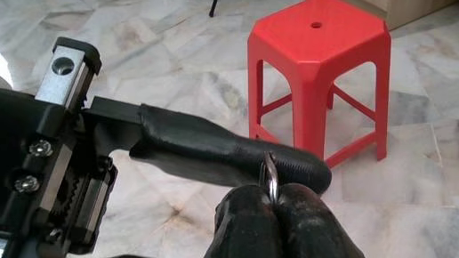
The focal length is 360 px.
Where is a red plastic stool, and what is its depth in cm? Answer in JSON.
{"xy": [319, 37], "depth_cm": 80.9}
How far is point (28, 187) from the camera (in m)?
0.10
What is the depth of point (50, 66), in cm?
11.3
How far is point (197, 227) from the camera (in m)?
1.01
